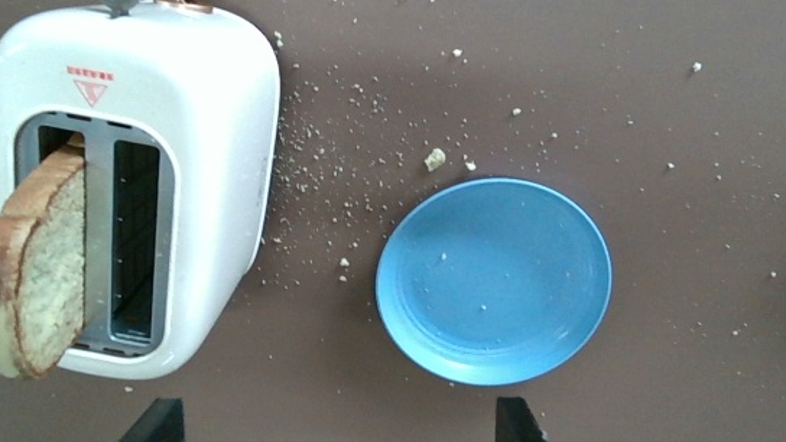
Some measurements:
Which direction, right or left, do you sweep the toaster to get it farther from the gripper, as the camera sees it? Left
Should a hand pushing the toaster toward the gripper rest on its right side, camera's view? No
